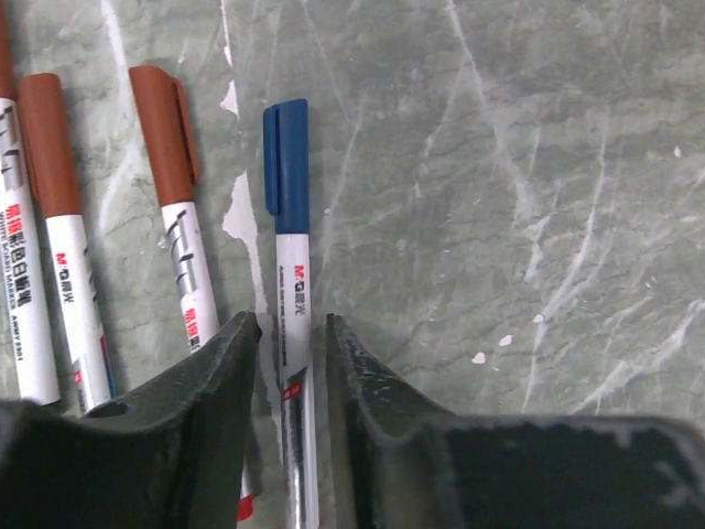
The spot at pixel (x=79, y=173) has a depth from the camera of 14.2 centimeters.
The distance between the lens and the spot at pixel (x=8, y=278) is 13.2 centimeters.
By my estimate, the spot at pixel (x=412, y=57) is 15.7 centimeters from the camera.
Looking through the camera, the spot at pixel (x=539, y=337) is about 16.5 centimeters away.
Between the spot at pixel (x=270, y=205) and the spot at pixel (x=602, y=266), the nearer to the camera turns out to be the spot at pixel (x=270, y=205).
The depth of the spot at pixel (x=270, y=457) is 15.3 centimeters.
Measured in 3D, the distance from the spot at pixel (x=539, y=337) to the spot at pixel (x=602, y=266) is 3.2 centimeters.
